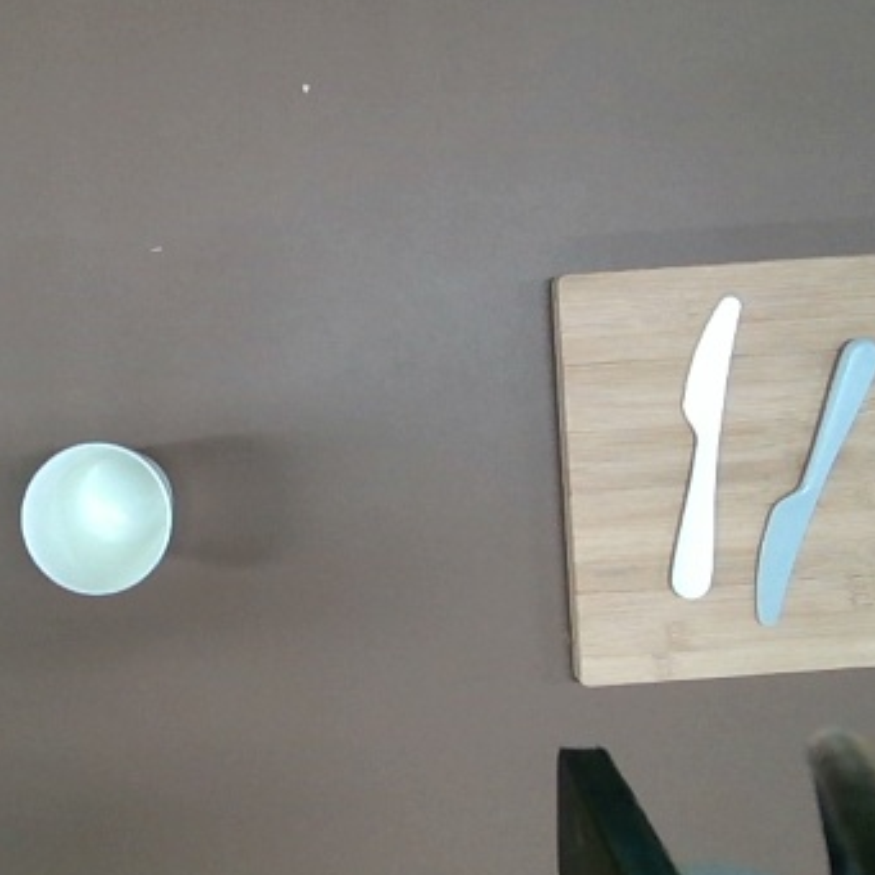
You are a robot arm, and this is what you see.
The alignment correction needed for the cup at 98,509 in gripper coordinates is 12.0 centimetres to the left and 5.0 centimetres down.
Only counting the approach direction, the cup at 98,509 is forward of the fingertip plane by 41.5 centimetres.
